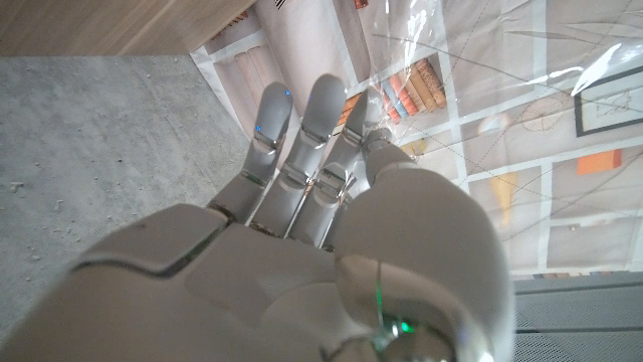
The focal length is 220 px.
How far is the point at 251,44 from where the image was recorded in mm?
531

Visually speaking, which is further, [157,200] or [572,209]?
[572,209]

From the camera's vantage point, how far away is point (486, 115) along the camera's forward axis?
481 mm

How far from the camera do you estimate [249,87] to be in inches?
22.99

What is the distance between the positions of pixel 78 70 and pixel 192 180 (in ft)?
0.722

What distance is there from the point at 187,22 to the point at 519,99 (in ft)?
2.164

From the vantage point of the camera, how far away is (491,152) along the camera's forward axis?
1.677ft

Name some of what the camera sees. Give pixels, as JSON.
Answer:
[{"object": "glinting clear film", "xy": [472, 91]}]

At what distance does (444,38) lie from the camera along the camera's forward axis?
44.2cm

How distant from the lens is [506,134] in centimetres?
48.6

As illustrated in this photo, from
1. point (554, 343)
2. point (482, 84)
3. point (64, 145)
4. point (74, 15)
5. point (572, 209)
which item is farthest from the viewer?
point (554, 343)

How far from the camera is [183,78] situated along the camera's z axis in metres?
0.508

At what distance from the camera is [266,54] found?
536 mm

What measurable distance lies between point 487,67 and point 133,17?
0.616 metres

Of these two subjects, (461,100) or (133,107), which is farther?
(461,100)

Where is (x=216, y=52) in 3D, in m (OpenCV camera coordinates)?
(-0.274, -0.315, 0.560)

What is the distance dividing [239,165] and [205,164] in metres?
0.100

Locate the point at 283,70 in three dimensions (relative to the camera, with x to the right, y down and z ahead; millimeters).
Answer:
(-102, -265, 543)
